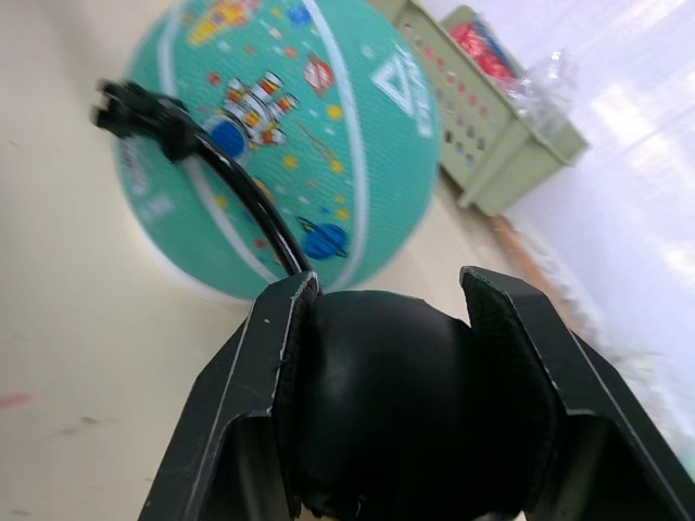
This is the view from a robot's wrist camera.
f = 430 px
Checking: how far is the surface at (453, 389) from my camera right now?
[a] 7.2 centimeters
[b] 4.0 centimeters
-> a
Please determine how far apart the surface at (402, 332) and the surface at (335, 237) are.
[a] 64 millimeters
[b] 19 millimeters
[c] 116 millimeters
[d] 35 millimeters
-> c
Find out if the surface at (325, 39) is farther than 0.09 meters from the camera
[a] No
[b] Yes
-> b
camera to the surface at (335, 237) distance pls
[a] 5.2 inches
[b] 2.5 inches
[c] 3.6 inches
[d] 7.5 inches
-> d
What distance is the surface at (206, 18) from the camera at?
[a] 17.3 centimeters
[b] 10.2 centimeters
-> a
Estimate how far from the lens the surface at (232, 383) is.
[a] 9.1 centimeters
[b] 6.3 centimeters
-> b
